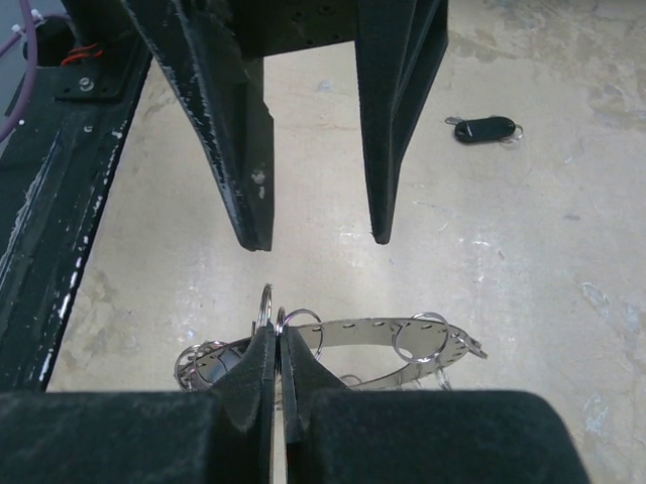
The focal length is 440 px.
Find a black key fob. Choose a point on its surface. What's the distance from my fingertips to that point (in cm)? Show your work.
Where the fingertips would meet: pixel (279, 325), depth ≈ 14.8 cm
Black key fob: pixel (495, 128), depth ≈ 35.9 cm
Forward = object depth - fingertip depth = 35.9 - 14.8 = 21.1 cm
Right of the fingertips ≈ 17.5 cm
Down from the fingertips ≈ -12.4 cm
Distance = √(forward² + right² + down²) = √(21.1² + 17.5² + (-12.4)²) = 30.1 cm
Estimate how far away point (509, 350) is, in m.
0.283
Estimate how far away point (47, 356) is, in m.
0.313
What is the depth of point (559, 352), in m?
0.278
